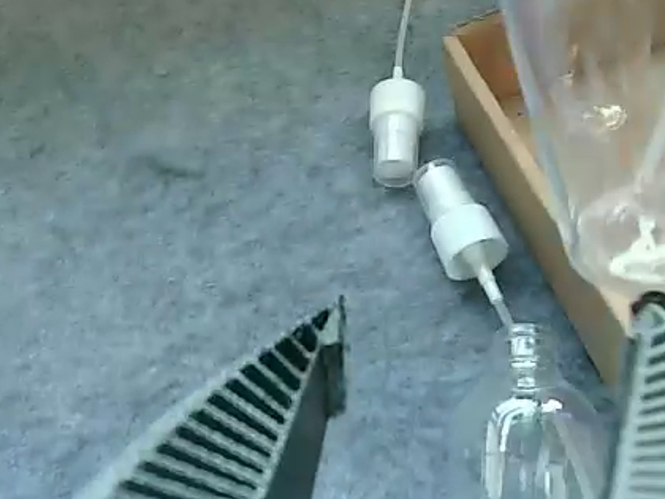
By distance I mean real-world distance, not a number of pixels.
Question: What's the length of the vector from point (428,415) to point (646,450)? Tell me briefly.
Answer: Around 13.7 centimetres.

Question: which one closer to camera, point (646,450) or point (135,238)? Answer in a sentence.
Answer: Point (646,450) is closest.

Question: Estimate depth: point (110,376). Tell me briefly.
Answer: Estimated at 25.4 centimetres.

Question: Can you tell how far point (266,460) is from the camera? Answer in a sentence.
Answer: It's about 9.6 centimetres away.

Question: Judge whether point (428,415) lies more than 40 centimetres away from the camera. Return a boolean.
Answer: false

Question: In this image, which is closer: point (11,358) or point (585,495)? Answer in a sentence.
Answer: Point (585,495) is closer.

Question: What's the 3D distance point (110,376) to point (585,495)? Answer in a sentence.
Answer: The distance is about 15.9 centimetres.

